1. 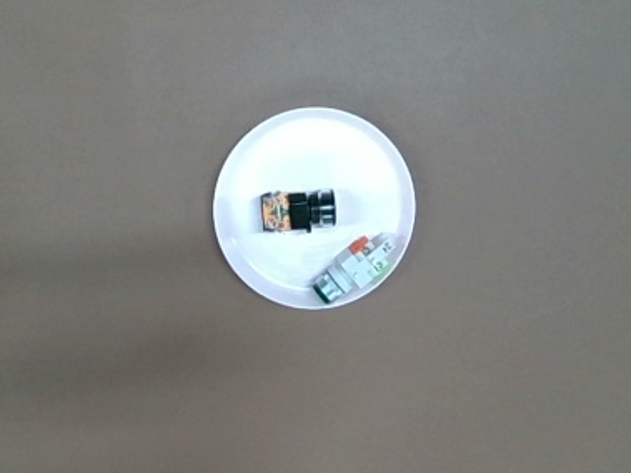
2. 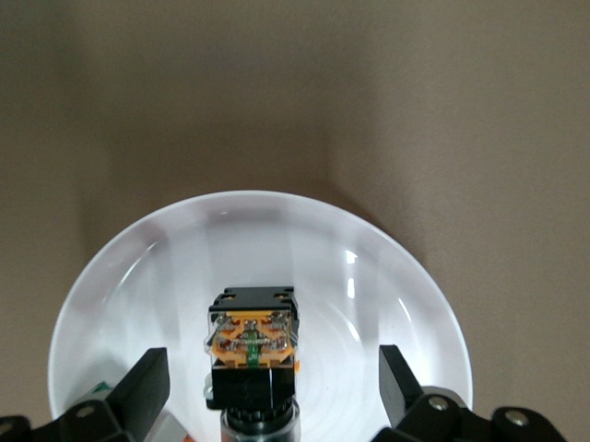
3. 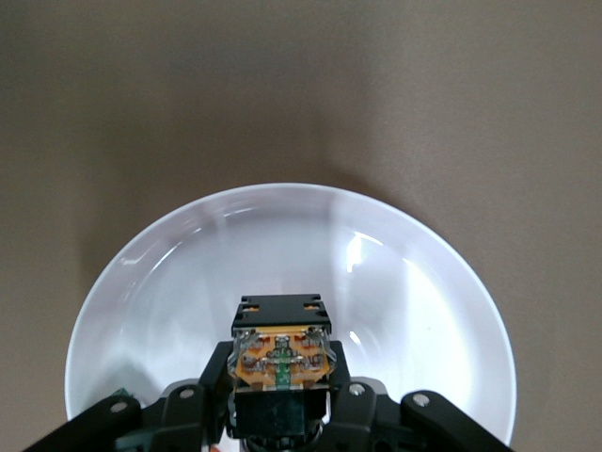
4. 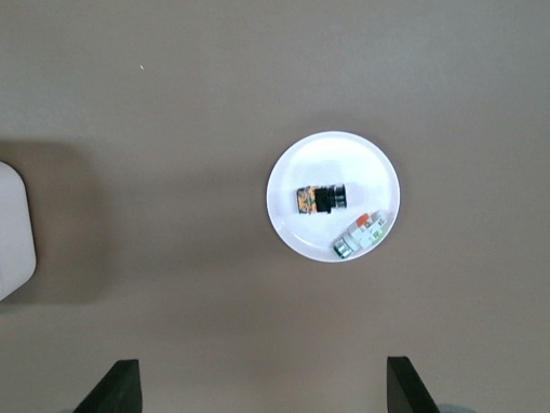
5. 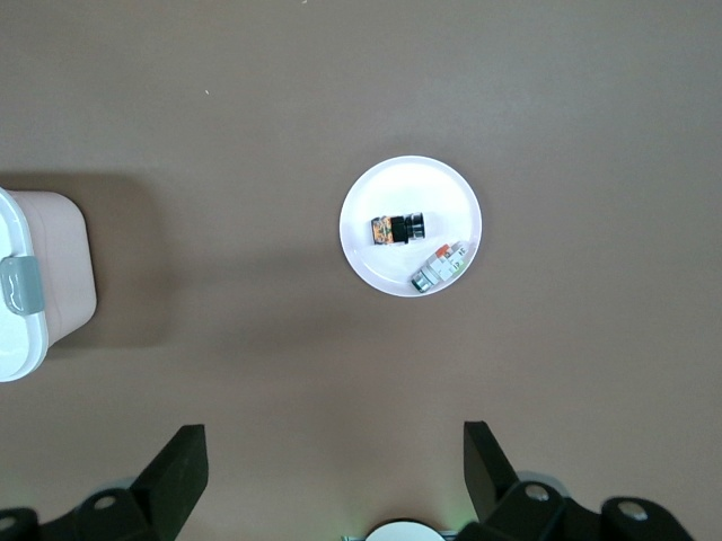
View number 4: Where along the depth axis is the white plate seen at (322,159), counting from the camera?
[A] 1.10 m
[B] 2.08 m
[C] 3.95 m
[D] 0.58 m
D
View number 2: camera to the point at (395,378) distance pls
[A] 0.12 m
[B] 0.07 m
A
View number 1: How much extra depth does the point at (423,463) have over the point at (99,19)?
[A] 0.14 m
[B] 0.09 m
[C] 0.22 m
B
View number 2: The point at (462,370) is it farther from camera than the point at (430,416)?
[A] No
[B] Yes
B
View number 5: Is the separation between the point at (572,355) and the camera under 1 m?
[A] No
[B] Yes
B
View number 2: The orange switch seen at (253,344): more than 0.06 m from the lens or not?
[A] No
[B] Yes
B
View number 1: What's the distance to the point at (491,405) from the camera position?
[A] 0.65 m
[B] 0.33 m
A
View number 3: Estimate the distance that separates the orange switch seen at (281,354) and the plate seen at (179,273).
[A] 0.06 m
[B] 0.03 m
A
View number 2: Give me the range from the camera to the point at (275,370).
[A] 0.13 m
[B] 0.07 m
A
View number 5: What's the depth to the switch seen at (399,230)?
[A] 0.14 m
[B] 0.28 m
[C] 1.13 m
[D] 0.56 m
D
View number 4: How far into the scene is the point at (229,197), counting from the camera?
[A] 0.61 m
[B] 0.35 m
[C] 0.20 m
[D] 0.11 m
A
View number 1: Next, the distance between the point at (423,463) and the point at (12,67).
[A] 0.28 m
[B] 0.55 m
B
